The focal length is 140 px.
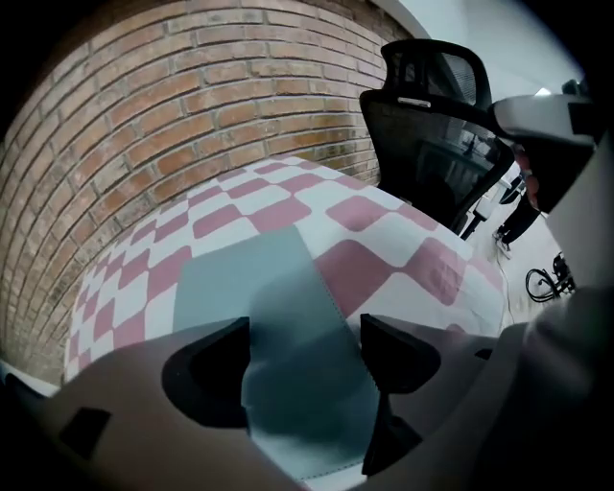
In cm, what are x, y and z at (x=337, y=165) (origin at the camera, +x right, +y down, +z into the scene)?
(13.6, -36.4, 58.5)

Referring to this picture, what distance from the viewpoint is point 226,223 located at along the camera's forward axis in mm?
205

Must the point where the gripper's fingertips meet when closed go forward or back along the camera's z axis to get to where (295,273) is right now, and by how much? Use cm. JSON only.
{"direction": "forward", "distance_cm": 2.6}

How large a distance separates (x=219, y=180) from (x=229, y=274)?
32.6cm

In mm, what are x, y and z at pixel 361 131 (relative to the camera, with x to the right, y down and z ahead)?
(250, -529, 535)

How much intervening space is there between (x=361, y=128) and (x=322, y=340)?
2.558 feet

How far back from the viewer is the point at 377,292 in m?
0.12

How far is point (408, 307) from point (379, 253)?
0.06m

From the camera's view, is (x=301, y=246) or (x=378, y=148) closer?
(x=301, y=246)

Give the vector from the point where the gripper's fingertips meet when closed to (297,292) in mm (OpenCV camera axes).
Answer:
(-15, -14, 14)

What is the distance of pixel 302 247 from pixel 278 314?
7.4cm

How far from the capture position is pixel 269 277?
0.443 ft

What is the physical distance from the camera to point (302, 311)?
0.369 ft

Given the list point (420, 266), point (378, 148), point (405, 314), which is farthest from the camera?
point (378, 148)

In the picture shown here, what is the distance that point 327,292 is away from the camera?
0.405ft

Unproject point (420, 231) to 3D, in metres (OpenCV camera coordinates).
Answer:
(0.155, -0.022, 0.167)

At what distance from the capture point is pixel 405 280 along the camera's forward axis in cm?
12.6

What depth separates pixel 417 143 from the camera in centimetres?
30.7

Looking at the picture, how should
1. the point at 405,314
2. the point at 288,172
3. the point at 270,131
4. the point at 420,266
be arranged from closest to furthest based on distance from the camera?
the point at 405,314
the point at 420,266
the point at 288,172
the point at 270,131

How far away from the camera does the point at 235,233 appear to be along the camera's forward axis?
7.43 inches

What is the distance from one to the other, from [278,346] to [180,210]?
345mm

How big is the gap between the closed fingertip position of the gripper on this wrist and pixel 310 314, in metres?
0.005

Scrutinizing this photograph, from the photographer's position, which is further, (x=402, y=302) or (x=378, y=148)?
(x=378, y=148)

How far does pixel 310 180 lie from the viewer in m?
0.28

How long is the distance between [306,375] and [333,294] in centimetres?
6.8

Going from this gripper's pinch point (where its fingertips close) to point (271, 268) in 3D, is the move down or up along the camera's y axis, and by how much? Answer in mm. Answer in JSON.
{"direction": "up", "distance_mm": 33}

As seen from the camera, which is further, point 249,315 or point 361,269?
point 361,269
